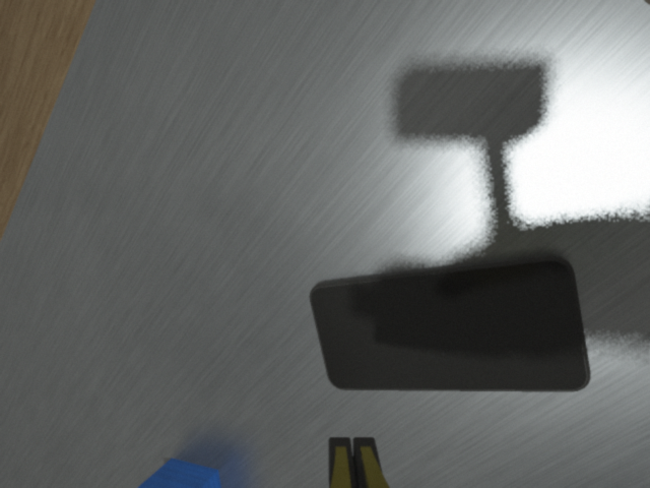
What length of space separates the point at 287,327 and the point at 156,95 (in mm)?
181

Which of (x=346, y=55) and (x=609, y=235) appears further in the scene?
(x=346, y=55)

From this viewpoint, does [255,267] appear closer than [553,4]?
No

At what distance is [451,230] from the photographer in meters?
0.218

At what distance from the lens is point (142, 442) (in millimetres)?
362

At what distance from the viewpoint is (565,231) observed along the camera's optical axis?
196 millimetres

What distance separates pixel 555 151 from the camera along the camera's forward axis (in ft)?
0.628

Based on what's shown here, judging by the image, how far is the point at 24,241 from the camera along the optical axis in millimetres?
379

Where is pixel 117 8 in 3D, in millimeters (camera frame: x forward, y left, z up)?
(283, 141, 160)

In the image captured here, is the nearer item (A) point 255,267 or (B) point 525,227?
(B) point 525,227

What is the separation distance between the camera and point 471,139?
205 mm

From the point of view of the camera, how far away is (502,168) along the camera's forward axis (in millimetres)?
202

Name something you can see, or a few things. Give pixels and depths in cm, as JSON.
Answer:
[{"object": "phone", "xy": [456, 328], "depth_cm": 21.8}]

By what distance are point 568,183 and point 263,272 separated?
0.179 metres

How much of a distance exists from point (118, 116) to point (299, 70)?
150mm

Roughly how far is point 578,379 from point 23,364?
19.00 inches

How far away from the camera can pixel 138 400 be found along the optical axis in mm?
353

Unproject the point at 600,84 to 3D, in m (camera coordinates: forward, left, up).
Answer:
(0.180, -0.119, 0.069)
